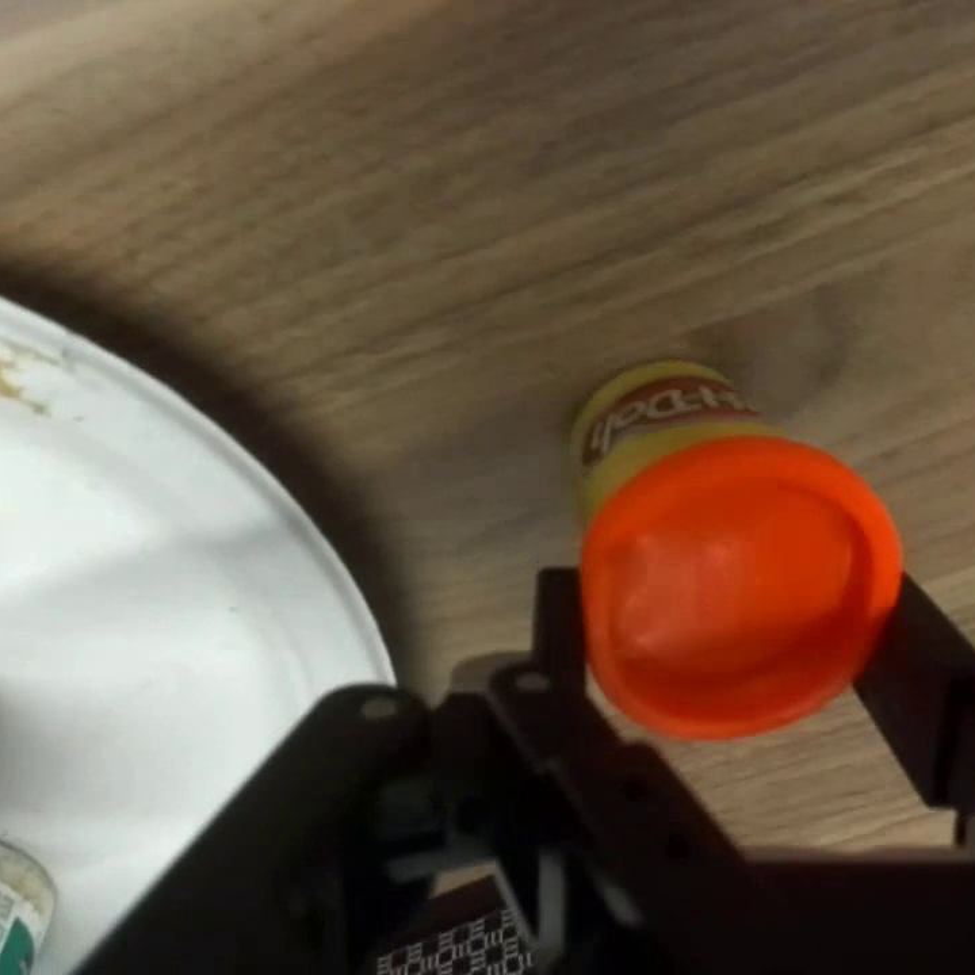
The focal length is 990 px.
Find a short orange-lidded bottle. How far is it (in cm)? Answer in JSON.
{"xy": [740, 546], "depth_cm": 15.3}
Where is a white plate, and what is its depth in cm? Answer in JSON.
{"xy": [18, 523], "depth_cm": 19.2}
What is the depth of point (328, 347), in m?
0.180
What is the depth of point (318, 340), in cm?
18.0
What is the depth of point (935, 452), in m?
0.204
